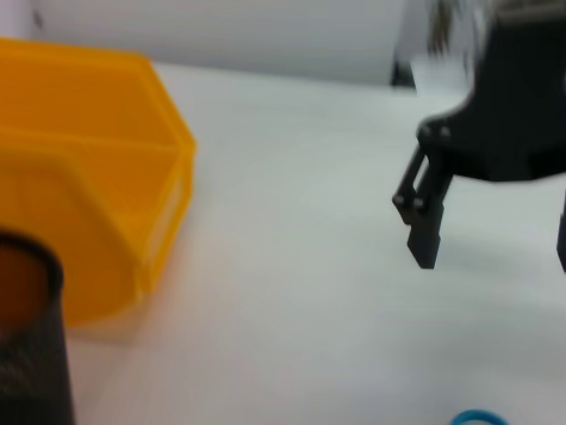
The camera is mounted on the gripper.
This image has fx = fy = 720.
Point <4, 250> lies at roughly thirty-two centimetres from the camera.
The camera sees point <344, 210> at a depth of fifty-five centimetres.
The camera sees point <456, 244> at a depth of fifty-two centimetres.
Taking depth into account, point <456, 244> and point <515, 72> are nineteen centimetres apart.
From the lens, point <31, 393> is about twenty-nine centimetres away.
